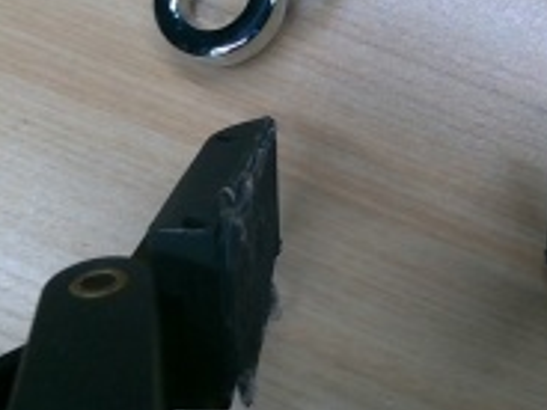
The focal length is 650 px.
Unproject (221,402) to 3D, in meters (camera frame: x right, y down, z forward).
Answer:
(-0.005, 0.022, 0.075)

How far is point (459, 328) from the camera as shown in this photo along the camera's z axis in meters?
0.107

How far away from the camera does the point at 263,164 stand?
0.283ft

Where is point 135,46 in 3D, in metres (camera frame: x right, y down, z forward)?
(-0.024, -0.029, 0.118)

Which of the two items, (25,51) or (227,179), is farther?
(25,51)

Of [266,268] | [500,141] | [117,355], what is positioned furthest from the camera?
[500,141]

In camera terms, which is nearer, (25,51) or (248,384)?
(248,384)

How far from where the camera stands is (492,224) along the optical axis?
0.352ft

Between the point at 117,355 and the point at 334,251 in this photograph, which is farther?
the point at 334,251

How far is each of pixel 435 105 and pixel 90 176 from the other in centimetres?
6.1

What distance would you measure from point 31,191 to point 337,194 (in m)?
0.053

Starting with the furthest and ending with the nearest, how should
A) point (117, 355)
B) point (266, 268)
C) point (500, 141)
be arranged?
point (500, 141) → point (266, 268) → point (117, 355)

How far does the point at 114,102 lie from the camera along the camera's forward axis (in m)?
0.118

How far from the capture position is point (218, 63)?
0.364ft

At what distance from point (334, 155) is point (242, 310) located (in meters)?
0.043

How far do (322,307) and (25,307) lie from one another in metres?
0.051

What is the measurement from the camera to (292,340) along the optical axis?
0.111 metres

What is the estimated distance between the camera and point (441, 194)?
109mm

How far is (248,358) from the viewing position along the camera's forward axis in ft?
0.256

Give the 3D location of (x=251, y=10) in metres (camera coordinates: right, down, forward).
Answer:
(-0.004, -0.032, 0.106)

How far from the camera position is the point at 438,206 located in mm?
109

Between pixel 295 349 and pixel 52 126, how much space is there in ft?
0.190

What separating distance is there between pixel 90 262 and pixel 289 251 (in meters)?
0.045
